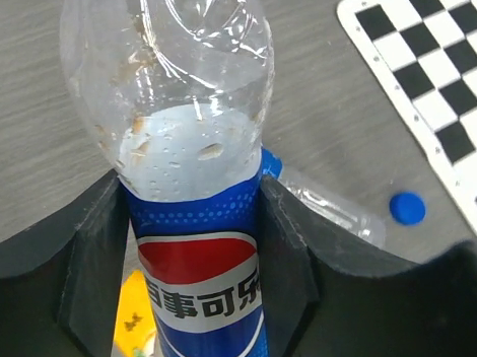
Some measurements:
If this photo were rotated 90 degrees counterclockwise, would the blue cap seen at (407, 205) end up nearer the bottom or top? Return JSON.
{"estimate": "top"}
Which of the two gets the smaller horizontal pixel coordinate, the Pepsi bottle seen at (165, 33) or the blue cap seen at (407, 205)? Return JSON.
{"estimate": "the Pepsi bottle"}
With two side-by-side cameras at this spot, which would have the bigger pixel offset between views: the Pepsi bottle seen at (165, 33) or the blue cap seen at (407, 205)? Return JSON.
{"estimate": "the Pepsi bottle"}
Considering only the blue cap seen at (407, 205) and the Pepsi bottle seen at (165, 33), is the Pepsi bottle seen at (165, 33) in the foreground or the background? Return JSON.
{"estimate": "the foreground"}
